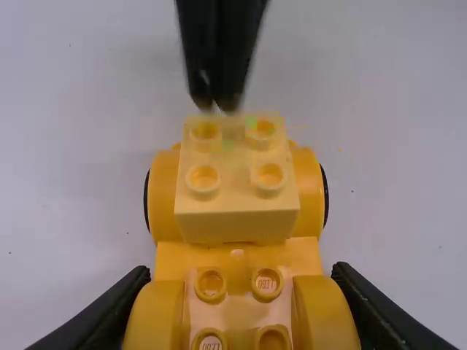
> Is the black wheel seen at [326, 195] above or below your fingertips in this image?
above
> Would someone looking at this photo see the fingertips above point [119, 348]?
yes
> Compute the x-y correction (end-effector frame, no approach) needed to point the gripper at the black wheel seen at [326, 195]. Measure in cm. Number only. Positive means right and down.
+2.9, -2.5
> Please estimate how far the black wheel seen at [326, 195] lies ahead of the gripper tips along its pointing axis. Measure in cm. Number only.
1.4
